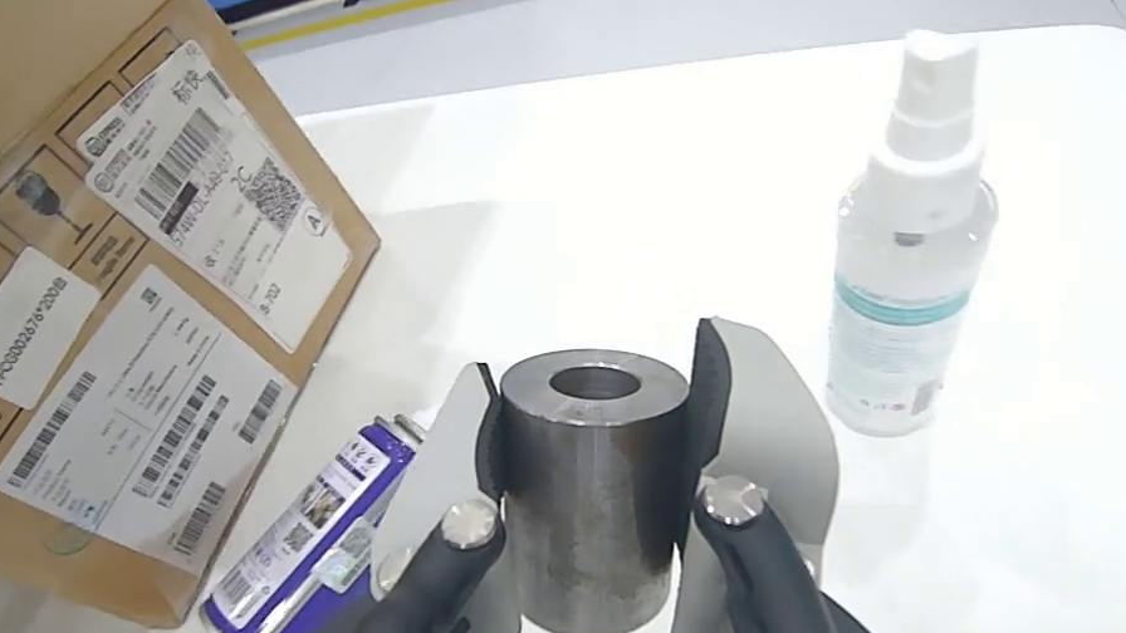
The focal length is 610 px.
Query: To end up at the white label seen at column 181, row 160, does the short steel cylinder have to move farther from the camera or closer to it?
Result: farther
Query: Is the small white plastic bottle more than 9.1 cm in width? Return a boolean.
Result: False
Query: Given that the short steel cylinder won't move, must the white label go left or right to reach it?
Result: right
Query: Pretend the robot grabs the small white plastic bottle and brings it to the white label. Does the gripper carry it left or right in the frame?
Result: left
Query: Up or down in the image: which way must the small white plastic bottle move to reach the short steel cylinder?
Result: down
Query: Ignoring horizontal offset, is the short steel cylinder down or up from the white label in the frame?
Result: down
Query: If the gripper picked up the white label, would it bring it closer to the camera or farther from the camera to place it at the small white plastic bottle?
Result: closer
